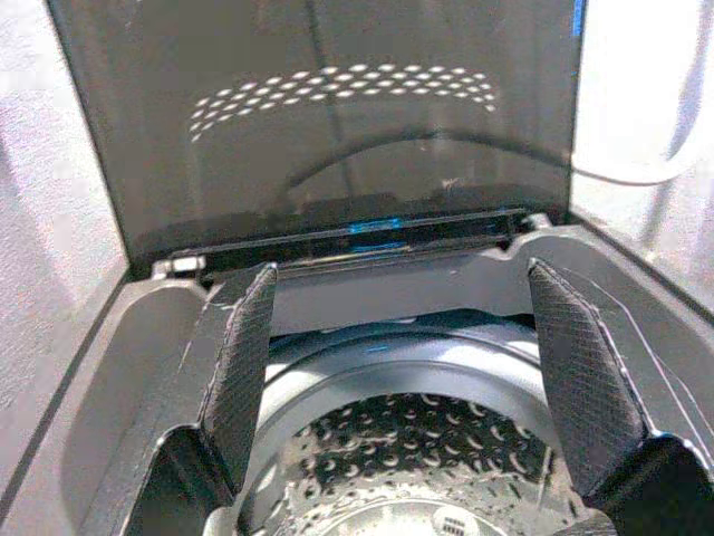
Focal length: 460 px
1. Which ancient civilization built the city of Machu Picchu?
The Inca
2. If I'm looking through this camera, how far away is the drum seen at 413,441? Reply in plain English.
62.1 cm.
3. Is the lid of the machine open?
Yes, the lid is standing open.
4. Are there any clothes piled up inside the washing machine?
No, I don't see any clothes in it.
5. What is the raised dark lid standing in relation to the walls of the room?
In front of the white wall
6. Looking at this photo, would you say the spot at 210,44 is nearer to the camera than the spot at 7,482?
No
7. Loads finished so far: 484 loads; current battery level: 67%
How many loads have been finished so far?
484 loads
